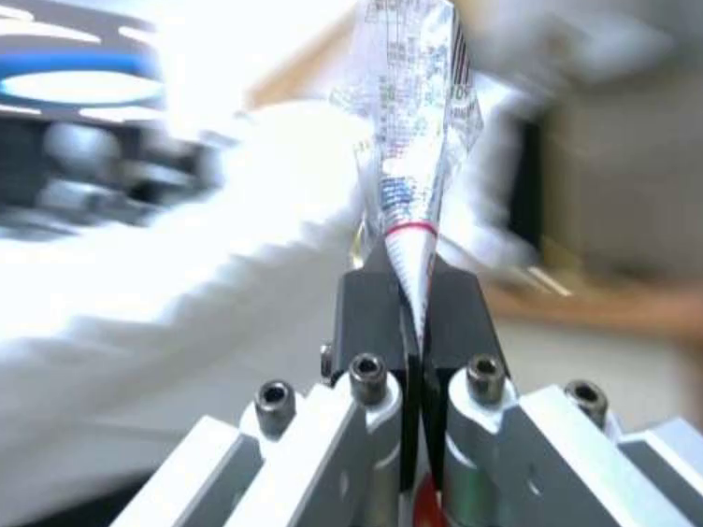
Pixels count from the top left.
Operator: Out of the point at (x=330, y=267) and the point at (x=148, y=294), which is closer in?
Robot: The point at (x=148, y=294), it seems.
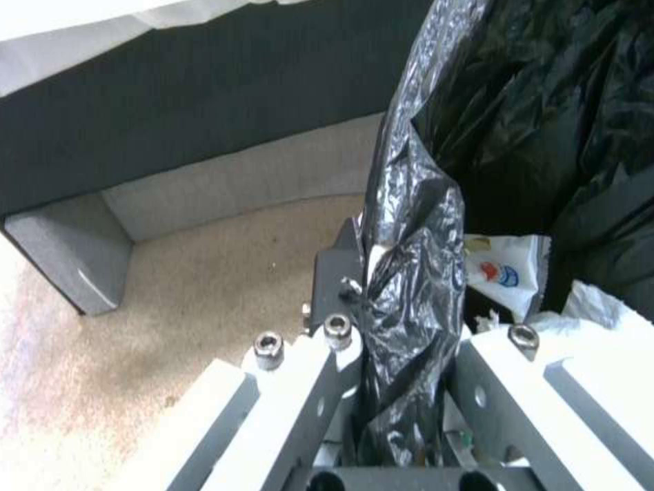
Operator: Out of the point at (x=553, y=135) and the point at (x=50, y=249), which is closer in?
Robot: The point at (x=553, y=135), it seems.
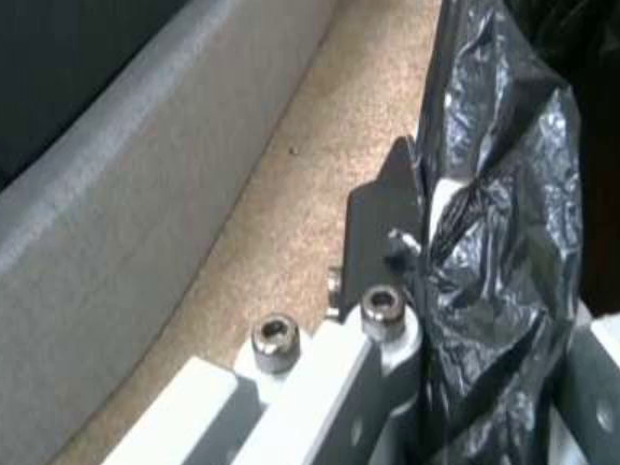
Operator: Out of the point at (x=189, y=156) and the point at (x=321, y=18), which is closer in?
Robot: The point at (x=189, y=156), it seems.
